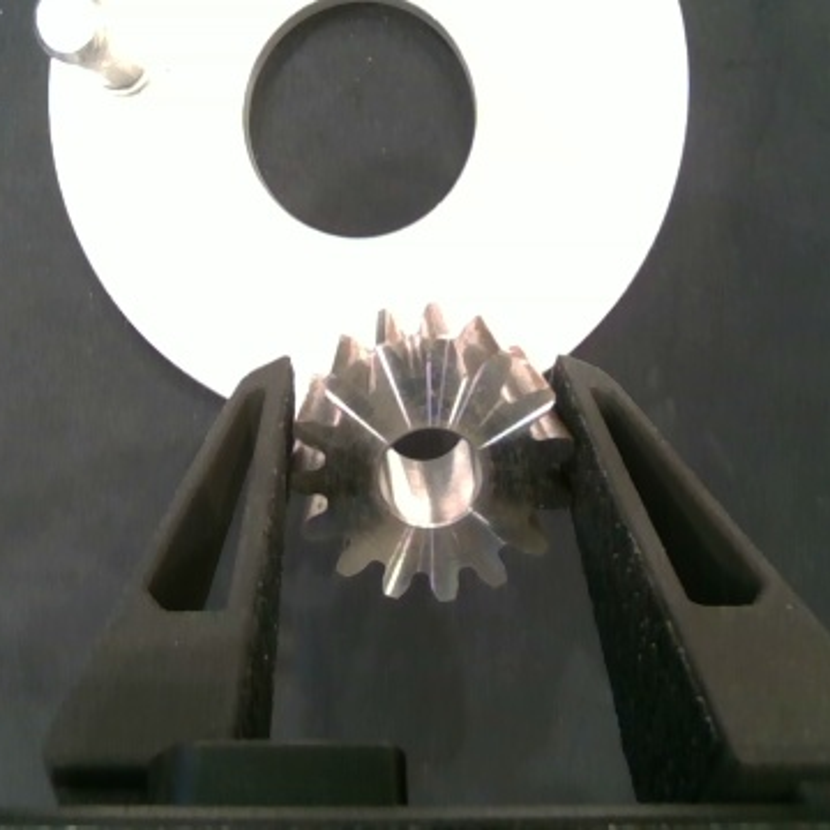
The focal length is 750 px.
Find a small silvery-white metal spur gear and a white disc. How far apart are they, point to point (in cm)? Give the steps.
Small silvery-white metal spur gear: pixel (457, 473), depth ≈ 11.4 cm
White disc: pixel (240, 289), depth ≈ 17.3 cm
Offset across the image ≈ 5.6 cm
Depth offset = 17.3 - 11.4 = 5.9 cm
Total distance = √(offset across the image² + depth offset²) = √(5.6² + 5.9²) = 8.1 cm
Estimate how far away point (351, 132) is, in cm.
16.6
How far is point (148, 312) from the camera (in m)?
0.176
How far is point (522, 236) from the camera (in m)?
0.165
